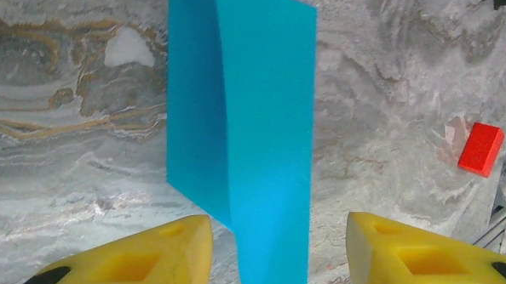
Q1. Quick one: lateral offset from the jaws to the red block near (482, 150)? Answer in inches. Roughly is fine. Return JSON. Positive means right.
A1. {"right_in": 10}

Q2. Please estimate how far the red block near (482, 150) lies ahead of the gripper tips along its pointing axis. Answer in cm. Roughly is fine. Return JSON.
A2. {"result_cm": 28}

